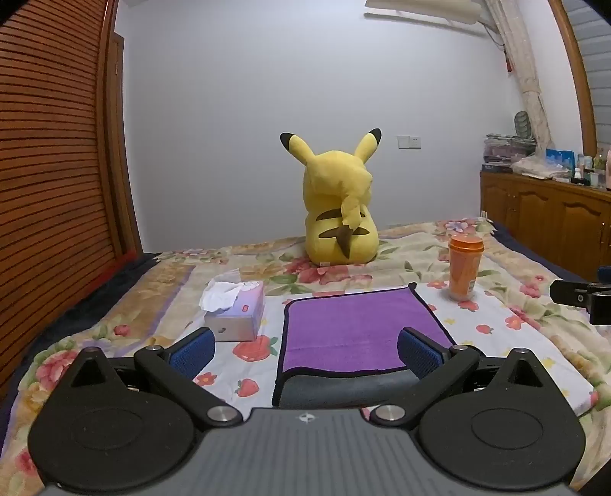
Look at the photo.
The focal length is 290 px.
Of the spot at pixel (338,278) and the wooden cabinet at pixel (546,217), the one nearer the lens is the spot at pixel (338,278).
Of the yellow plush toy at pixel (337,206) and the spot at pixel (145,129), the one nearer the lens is the yellow plush toy at pixel (337,206).
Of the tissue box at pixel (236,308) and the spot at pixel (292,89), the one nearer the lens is the tissue box at pixel (236,308).
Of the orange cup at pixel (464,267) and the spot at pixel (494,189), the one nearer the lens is the orange cup at pixel (464,267).
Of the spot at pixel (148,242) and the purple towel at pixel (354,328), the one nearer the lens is the purple towel at pixel (354,328).
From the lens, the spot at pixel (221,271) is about 91.6 cm away.
